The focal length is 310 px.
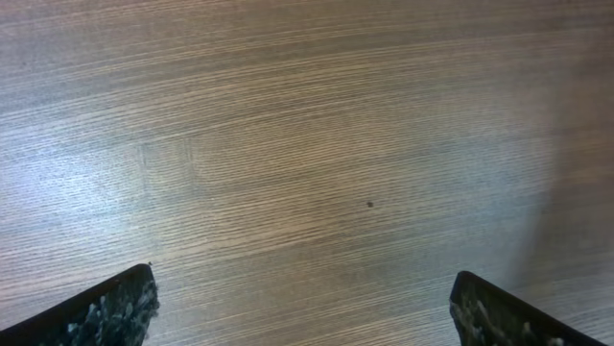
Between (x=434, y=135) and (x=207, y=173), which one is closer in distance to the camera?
(x=207, y=173)

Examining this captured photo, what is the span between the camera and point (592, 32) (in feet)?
1.00

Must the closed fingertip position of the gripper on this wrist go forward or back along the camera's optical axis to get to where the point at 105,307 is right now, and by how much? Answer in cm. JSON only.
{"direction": "back", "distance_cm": 2.3}

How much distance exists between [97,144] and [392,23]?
268mm

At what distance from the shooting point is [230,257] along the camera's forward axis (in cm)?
25.1

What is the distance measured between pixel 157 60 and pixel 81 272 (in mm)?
176

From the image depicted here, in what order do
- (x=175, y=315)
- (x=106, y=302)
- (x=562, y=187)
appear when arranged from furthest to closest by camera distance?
(x=562, y=187) → (x=175, y=315) → (x=106, y=302)

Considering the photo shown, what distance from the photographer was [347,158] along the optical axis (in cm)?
26.7

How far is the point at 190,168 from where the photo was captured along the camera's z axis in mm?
250

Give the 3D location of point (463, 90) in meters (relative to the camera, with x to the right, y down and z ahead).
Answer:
(0.143, -0.076, 0.284)

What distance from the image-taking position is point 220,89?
0.838 ft

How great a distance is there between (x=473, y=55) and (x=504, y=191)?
0.13 m

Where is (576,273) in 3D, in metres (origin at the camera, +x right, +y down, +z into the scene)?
(0.254, 0.094, 0.291)

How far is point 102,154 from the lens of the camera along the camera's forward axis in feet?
0.79

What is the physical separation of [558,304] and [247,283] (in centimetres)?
28.8

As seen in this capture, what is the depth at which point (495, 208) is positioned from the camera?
283 mm

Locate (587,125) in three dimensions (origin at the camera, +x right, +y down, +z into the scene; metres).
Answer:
(0.273, -0.047, 0.300)

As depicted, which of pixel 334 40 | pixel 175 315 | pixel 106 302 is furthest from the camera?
pixel 334 40

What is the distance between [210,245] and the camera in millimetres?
249

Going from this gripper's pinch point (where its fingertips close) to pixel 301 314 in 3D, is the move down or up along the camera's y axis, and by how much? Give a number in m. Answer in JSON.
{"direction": "down", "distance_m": 0.083}

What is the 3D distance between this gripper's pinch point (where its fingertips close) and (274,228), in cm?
16.4

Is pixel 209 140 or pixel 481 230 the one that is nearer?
pixel 209 140

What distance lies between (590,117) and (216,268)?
1.235 feet

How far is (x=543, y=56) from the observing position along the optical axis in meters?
0.30

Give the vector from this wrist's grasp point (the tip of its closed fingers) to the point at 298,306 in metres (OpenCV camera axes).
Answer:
(-0.006, 0.075, 0.161)

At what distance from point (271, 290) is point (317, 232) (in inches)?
2.37
